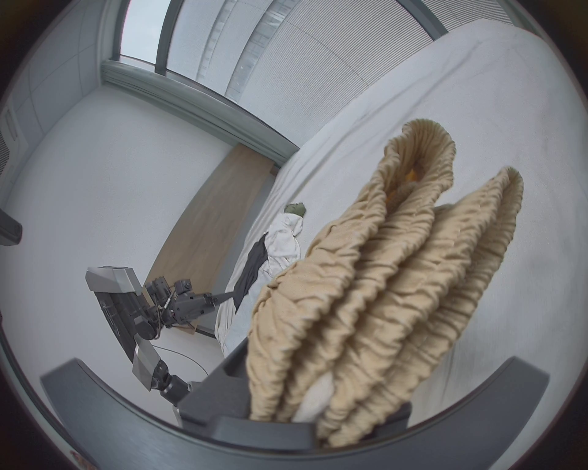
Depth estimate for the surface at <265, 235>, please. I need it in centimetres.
Approx. 66.0 centimetres.
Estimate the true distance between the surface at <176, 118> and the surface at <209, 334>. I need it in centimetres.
Approx. 182.7 centimetres.
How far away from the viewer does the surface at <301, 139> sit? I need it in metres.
Approx. 1.249 metres.
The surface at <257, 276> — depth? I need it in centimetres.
Approx. 55.4 centimetres.
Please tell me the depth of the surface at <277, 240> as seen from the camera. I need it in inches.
Approx. 19.7 inches.
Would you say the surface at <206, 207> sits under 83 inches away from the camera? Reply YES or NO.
YES.
